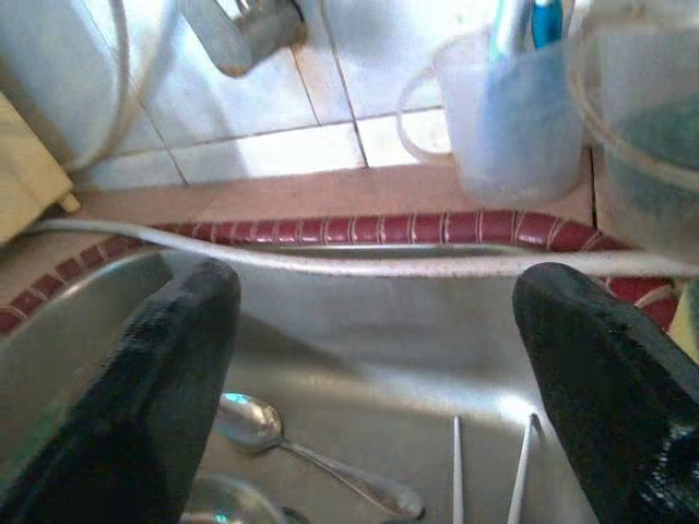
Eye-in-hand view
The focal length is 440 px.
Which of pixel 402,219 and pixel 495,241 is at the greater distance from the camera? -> pixel 402,219
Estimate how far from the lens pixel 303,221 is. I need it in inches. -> 11.8
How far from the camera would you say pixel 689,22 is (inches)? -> 5.1
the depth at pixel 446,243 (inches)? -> 9.5
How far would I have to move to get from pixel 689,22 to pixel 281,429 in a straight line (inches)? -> 13.7
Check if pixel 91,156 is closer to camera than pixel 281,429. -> no
